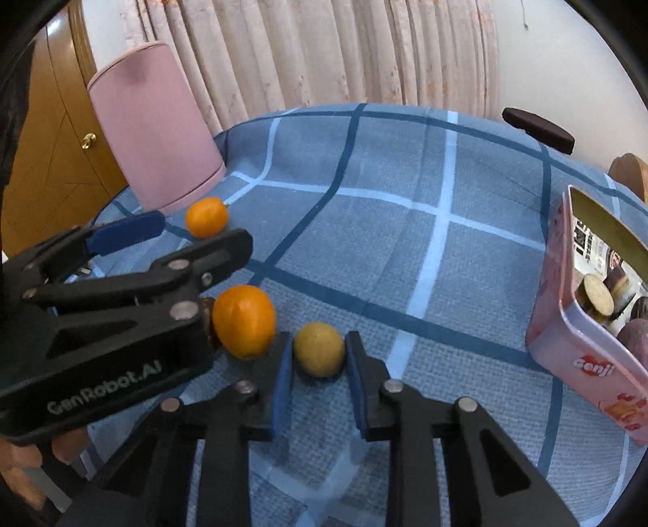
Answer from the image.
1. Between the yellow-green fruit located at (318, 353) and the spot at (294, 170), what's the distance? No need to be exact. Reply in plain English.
Looks like 22 centimetres.
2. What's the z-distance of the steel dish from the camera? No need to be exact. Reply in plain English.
I don't see the steel dish anywhere in the frame.
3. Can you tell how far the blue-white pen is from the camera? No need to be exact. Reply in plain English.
I can't find the blue-white pen in this picture.
